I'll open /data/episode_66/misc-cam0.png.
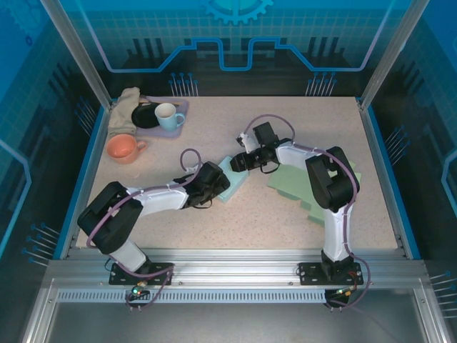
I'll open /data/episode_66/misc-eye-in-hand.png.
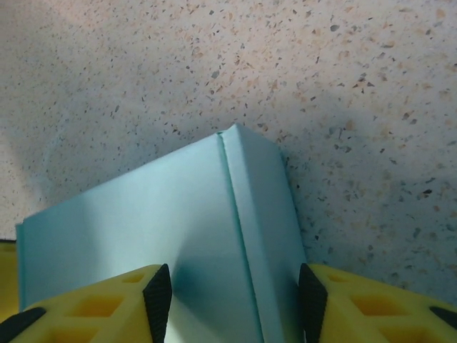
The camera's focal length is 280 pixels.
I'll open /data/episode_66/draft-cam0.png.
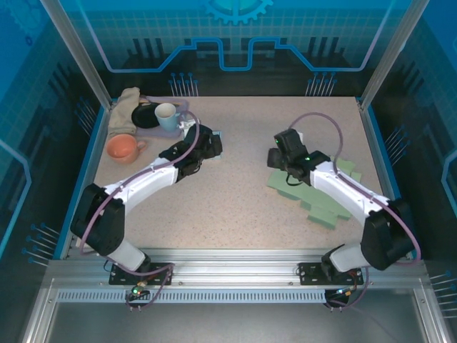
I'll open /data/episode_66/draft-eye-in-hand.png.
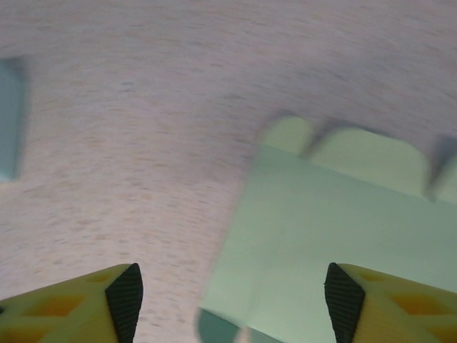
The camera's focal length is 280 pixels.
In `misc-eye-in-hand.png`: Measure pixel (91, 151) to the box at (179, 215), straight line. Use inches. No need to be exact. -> 6
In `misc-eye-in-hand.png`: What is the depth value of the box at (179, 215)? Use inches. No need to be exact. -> 4
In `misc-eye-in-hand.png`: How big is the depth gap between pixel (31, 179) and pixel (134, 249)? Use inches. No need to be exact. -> 6
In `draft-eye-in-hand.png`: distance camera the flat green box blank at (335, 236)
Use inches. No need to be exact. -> 9
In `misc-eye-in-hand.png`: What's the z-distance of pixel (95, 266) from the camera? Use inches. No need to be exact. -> 5
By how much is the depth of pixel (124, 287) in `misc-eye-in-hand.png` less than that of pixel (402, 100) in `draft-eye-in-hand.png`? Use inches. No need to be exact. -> 7
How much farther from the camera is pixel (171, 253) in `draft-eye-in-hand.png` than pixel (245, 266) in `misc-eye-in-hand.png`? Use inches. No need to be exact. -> 6
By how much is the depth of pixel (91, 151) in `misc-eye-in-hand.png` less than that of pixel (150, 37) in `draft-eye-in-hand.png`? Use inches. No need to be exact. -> 3
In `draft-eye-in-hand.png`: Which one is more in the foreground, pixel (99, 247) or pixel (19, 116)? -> pixel (99, 247)
